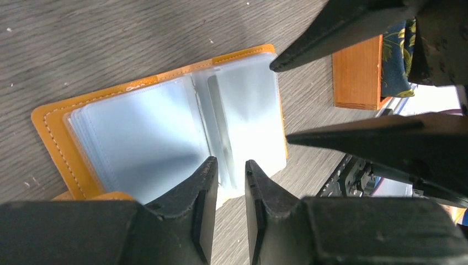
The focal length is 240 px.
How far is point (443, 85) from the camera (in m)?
0.11
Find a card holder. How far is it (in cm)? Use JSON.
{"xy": [142, 134], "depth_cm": 12.5}
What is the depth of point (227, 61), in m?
0.16
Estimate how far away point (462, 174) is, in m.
0.07
